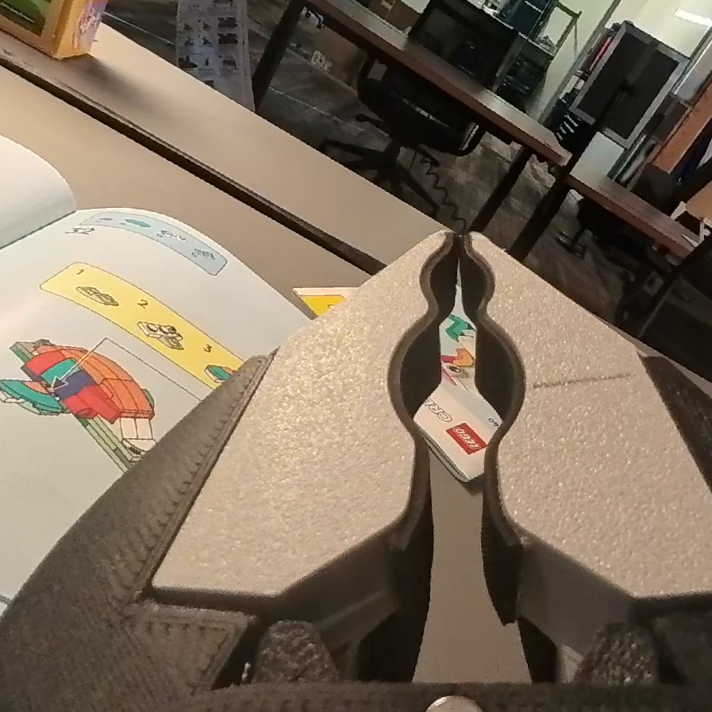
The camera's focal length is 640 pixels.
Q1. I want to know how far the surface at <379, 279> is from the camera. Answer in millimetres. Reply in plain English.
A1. 115 millimetres.

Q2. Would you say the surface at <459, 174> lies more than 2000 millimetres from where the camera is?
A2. Yep.

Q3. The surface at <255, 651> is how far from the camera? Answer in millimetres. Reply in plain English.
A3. About 66 millimetres from the camera.

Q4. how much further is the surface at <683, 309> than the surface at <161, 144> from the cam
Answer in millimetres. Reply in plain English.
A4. The gap is 1453 millimetres.

